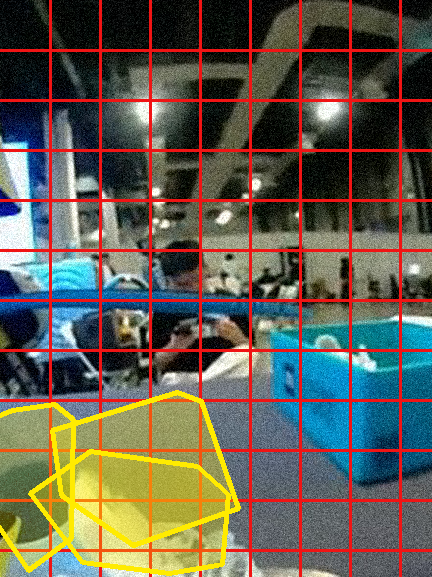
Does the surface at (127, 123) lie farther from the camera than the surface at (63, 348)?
Yep.
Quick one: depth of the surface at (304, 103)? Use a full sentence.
The estimated depth of the surface at (304, 103) from the camera is 7.20 m.
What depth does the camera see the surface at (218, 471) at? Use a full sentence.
Seen from the camera, the surface at (218, 471) lies at a depth of 0.50 m.
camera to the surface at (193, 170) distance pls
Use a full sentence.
The range from the camera to the surface at (193, 170) is 7.70 m.
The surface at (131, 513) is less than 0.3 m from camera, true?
Yep.
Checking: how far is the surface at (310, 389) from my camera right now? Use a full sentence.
Measured from the camera, the surface at (310, 389) is 0.58 m away.
